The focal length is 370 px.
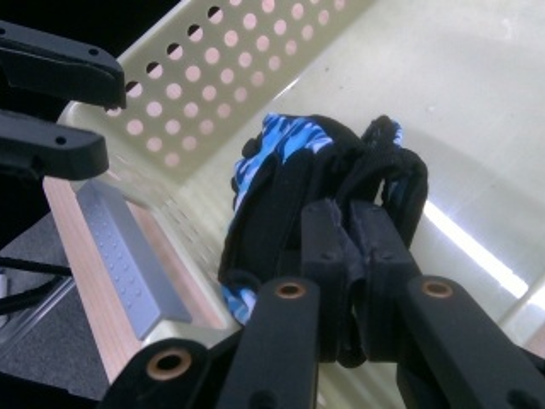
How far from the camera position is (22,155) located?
12.8 cm

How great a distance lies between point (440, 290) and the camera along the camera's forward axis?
0.218 ft

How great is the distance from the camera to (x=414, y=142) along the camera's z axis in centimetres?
19.1

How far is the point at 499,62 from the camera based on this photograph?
18.9 cm

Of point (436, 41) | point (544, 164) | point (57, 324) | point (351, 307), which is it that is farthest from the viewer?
point (57, 324)

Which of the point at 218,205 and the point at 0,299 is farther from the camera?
the point at 0,299

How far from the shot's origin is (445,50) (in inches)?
8.23

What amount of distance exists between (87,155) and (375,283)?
108 mm

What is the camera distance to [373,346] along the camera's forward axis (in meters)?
0.07

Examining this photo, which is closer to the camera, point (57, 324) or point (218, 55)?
point (218, 55)

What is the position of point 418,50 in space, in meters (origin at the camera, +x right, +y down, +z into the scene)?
(0.089, -0.094, 0.218)

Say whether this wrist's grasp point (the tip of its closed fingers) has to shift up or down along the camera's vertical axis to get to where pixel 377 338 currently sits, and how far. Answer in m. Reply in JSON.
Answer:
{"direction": "down", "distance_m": 0.021}

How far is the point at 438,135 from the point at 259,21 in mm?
126

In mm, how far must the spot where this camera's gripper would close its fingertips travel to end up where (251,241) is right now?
26

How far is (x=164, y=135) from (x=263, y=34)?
87 millimetres

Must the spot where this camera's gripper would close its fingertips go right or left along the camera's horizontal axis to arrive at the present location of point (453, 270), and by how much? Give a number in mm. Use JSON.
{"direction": "right", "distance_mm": 59}

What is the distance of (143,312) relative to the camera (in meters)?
0.11

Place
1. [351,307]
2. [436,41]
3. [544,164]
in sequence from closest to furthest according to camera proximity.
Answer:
1. [351,307]
2. [544,164]
3. [436,41]

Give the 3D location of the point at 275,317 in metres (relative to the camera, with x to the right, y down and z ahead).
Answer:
(0.001, 0.019, 0.061)

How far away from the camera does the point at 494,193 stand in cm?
16.0

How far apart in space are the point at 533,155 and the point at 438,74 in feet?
0.24

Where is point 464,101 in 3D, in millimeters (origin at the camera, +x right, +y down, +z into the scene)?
(102, -55, 188)

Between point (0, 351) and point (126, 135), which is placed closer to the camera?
point (126, 135)

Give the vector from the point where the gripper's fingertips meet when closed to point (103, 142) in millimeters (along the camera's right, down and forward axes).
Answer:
(-77, -28, 23)

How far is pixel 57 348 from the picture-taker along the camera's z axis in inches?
43.55

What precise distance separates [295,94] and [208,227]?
0.345 ft

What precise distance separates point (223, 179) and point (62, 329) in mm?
1128
